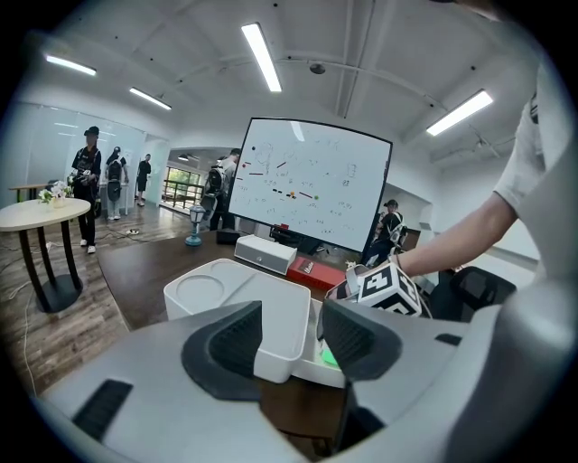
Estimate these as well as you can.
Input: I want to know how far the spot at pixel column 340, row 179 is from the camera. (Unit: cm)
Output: 91.6 cm
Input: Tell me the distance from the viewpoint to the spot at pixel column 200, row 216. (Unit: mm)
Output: 539 mm
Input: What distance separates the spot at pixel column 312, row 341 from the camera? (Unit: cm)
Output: 23.1 cm
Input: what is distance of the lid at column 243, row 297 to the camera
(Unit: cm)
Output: 24.3 cm
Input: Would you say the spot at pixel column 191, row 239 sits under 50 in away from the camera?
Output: Yes
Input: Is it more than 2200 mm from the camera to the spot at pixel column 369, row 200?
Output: No
